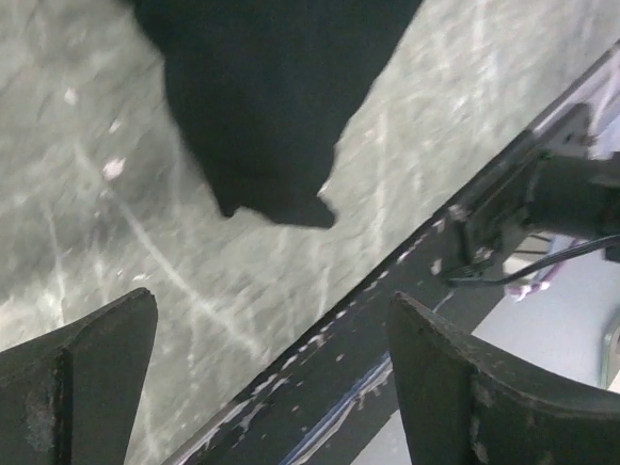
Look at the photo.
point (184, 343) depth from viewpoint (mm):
211
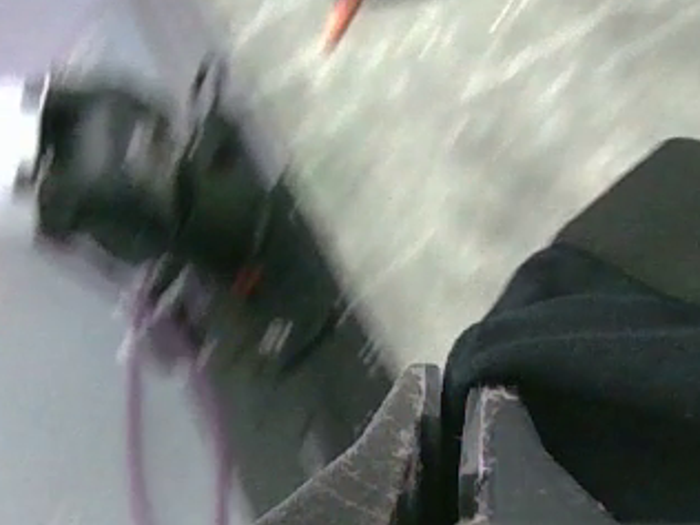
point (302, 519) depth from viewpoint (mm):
89
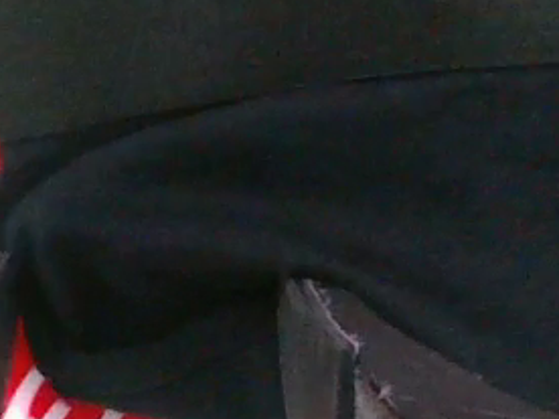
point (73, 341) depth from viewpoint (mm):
147
